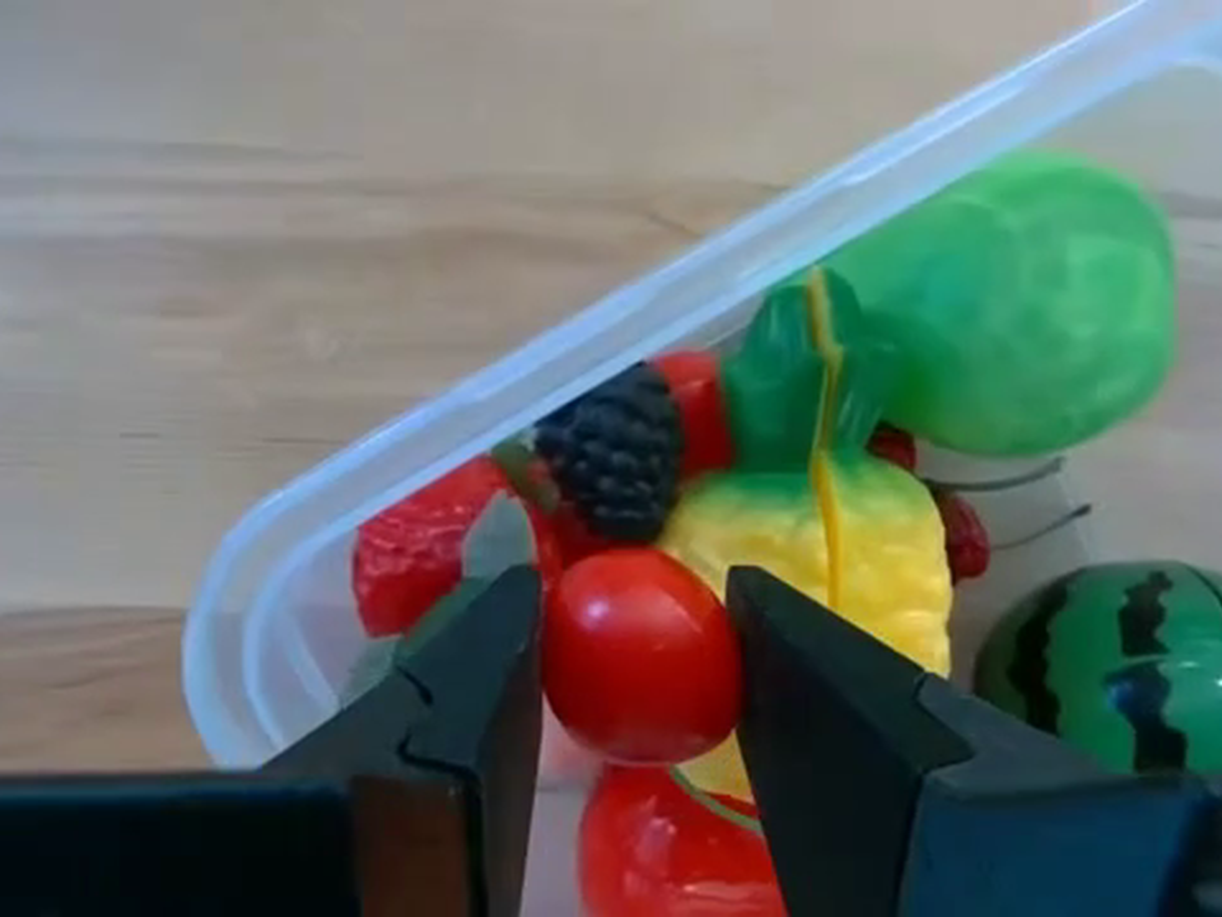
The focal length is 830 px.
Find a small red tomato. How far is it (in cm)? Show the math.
Location: (640, 655)
Edge pixels: (641, 548), (641, 762)
Apparent span = 762 − 548 = 214 px
Real span ≈ 2.5 cm
Distance from the camera = focal length × real span ÷ apparent span = 830 × 2.5 ÷ 214 = 9.7 cm
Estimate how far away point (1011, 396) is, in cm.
12.2
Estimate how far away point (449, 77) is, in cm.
15.4
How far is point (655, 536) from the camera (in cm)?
12.0
